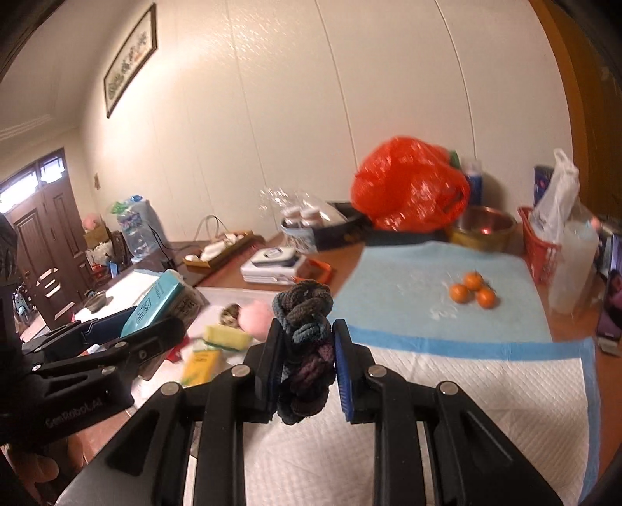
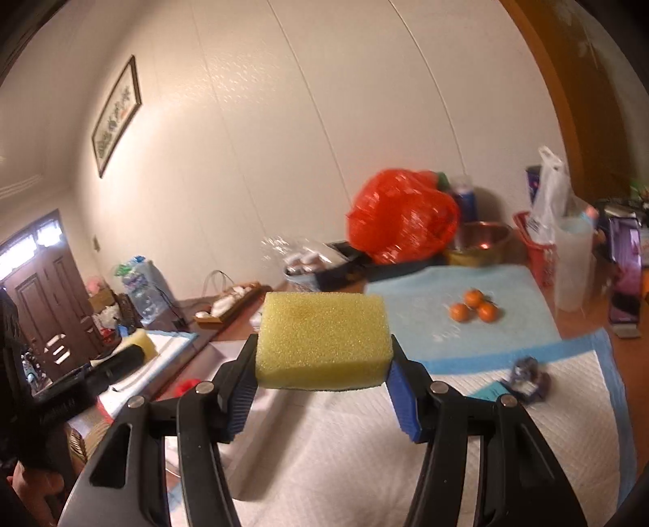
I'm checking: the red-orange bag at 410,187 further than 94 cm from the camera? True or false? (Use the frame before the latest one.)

False

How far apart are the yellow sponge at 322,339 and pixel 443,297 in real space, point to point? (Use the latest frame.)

44.1 cm

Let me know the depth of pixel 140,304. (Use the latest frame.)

146.8 cm

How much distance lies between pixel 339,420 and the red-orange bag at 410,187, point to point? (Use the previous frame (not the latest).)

47.5 cm

